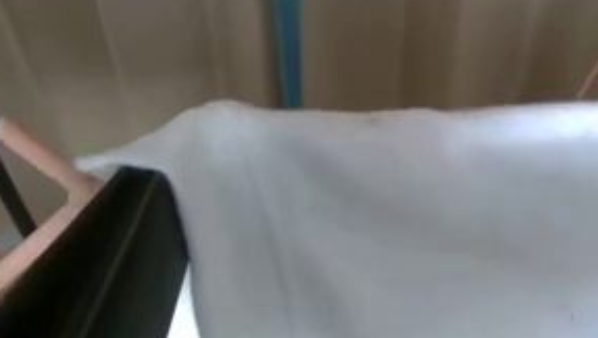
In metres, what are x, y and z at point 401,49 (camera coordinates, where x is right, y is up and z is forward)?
(0.121, 0.140, 0.779)

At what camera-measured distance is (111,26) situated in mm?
857

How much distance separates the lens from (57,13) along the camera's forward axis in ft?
2.85

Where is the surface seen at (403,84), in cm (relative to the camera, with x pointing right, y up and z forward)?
(13.0, 10.3, 82.0)

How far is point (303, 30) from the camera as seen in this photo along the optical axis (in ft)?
2.60

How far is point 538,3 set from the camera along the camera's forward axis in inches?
26.89

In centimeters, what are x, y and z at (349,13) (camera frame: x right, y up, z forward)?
(5.8, 17.4, 75.7)

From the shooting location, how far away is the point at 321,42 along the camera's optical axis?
0.80 metres

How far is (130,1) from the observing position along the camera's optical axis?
2.665 feet

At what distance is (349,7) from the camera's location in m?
0.75

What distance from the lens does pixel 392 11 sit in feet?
2.43

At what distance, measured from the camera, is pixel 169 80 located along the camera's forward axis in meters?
0.90
